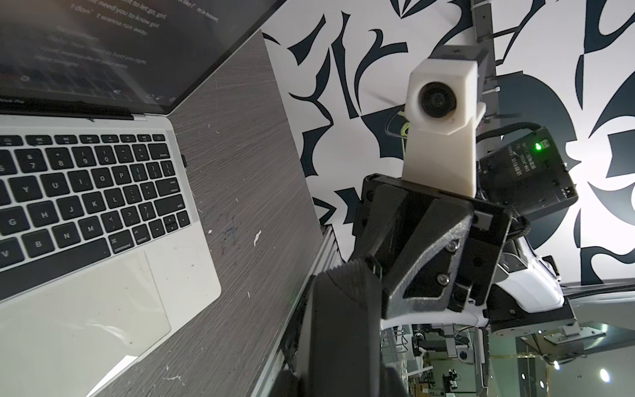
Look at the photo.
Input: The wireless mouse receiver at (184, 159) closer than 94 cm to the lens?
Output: Yes.
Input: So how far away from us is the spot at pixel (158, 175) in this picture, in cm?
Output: 34.4 cm.
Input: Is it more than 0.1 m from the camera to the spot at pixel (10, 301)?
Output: Yes.
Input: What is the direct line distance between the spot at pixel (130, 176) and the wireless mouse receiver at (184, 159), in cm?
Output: 7.8 cm.
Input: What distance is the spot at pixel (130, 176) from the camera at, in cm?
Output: 31.3 cm.
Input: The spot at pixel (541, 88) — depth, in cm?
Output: 65.3 cm.
